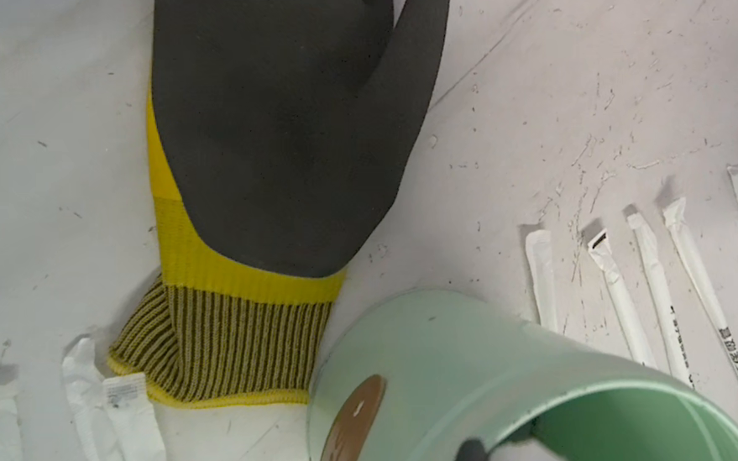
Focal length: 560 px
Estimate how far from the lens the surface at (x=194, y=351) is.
~24.7cm
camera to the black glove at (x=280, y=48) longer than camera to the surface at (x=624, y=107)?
no
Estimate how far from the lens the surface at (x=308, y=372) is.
~26.0cm
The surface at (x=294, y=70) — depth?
~24.5cm
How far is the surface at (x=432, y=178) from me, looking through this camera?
~27.3cm
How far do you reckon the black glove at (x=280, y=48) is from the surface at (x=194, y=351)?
~11.6cm
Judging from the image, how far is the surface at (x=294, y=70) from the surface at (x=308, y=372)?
~11.8cm
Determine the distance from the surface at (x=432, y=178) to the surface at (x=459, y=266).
~4.2cm
